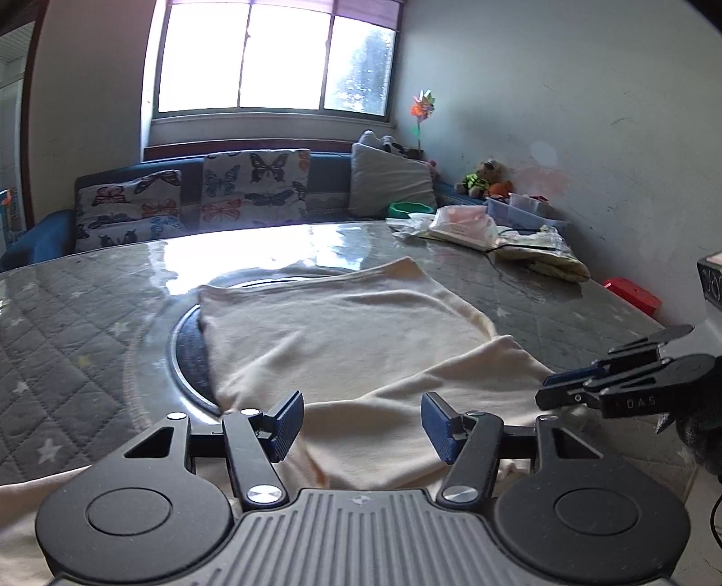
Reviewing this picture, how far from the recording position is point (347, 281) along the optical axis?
0.42m

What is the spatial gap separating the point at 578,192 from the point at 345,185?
55.06 inches

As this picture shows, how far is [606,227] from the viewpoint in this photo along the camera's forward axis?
1378mm

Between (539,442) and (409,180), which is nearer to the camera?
(539,442)

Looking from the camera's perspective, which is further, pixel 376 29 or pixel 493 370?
pixel 376 29

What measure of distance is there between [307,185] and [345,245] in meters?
1.51

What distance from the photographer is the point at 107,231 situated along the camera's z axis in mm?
1214

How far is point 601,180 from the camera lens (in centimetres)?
133.4

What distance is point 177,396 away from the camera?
22.7 cm

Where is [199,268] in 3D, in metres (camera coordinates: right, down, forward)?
(-0.225, -0.066, 0.419)

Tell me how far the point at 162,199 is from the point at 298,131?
53.84 inches

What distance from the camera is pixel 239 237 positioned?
536 millimetres

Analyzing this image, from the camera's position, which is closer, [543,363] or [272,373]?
[272,373]

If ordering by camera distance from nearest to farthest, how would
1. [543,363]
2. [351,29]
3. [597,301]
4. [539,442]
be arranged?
1. [539,442]
2. [543,363]
3. [597,301]
4. [351,29]

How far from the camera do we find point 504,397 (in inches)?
9.95

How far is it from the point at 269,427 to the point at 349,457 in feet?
0.34

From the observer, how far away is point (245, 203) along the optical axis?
1.64 m

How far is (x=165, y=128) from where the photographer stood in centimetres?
181.5

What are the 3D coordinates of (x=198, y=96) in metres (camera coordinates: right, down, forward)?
(-1.272, -1.704, 1.945)

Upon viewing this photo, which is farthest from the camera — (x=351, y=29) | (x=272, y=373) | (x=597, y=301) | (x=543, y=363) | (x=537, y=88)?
(x=351, y=29)

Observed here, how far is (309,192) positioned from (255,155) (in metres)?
0.41

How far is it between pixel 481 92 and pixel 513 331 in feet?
7.40

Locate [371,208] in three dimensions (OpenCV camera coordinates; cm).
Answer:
(4.8, -66.1, 196.0)
